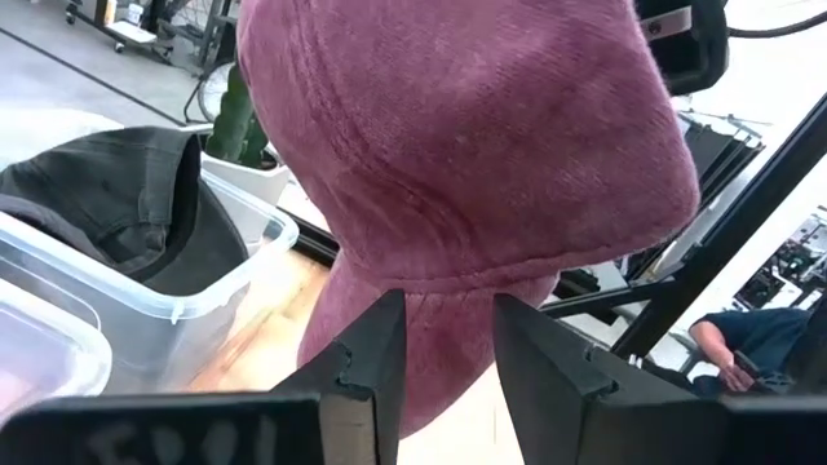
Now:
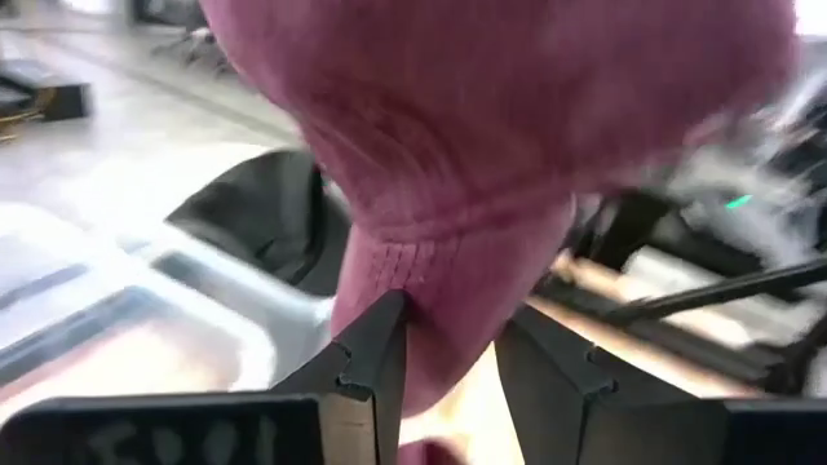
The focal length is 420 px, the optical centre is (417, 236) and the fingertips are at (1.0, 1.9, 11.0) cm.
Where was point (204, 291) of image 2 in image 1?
[15, 280]
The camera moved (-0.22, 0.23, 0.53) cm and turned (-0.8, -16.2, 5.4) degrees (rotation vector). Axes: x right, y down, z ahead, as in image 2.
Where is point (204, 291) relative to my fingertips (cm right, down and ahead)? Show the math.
Match in image 1: (15, 280)
Lens distortion: small
Corrected for the turn = (15, 280) rotated by (0.8, 16.2, -5.4) degrees = (202, 292)
Disparity in x = 202 - 204 = -2 px, too small to triangulate
Estimated depth: about 31.1 cm
Right of the camera = (x - centre x) * depth / focal length = (204 - 417) * 31.1 / 420 = -15.8 cm
Down from the camera = (y - centre y) * depth / focal length = (291 - 236) * 31.1 / 420 = 4.1 cm
Offset = (right, down, depth) - fingertips = (-15.8, 4.1, 31.1) - (1.0, 1.9, 11.0) = (-16.8, 2.2, 20.1) cm
Between the fingers? no
